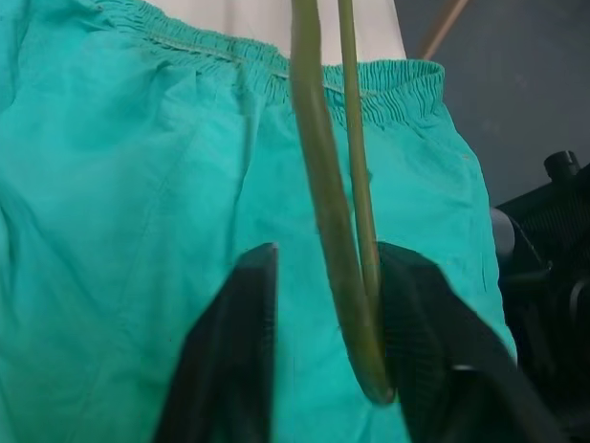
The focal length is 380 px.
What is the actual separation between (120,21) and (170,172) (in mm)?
115

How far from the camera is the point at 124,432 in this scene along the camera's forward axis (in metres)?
0.114

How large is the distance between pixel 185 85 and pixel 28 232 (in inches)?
3.83

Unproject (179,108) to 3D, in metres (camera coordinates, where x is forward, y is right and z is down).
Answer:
(0.176, -0.054, -0.053)

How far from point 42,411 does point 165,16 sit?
0.738ft

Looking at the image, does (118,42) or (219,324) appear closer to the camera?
(219,324)

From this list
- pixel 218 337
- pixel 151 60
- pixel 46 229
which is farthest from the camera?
pixel 151 60

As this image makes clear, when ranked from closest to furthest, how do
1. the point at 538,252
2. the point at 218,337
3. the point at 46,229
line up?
the point at 218,337, the point at 46,229, the point at 538,252

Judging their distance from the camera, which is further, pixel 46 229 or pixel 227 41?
pixel 227 41

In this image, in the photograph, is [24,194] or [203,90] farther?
[203,90]

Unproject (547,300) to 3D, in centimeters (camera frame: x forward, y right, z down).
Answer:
(31.3, 21.1, 6.7)

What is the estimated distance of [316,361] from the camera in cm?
14.7

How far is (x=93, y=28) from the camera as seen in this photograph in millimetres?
192

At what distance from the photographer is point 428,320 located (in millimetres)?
64

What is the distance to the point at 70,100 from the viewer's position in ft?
0.542

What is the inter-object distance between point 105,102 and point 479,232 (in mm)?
198

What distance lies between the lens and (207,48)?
0.760 feet

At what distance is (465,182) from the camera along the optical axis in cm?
20.4

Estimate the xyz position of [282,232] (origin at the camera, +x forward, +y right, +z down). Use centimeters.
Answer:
(17.6, -0.6, 0.5)

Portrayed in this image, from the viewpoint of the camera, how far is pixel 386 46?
0.967 feet

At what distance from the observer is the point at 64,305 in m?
0.125

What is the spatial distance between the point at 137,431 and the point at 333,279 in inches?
3.40

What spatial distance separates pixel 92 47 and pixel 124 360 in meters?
0.148
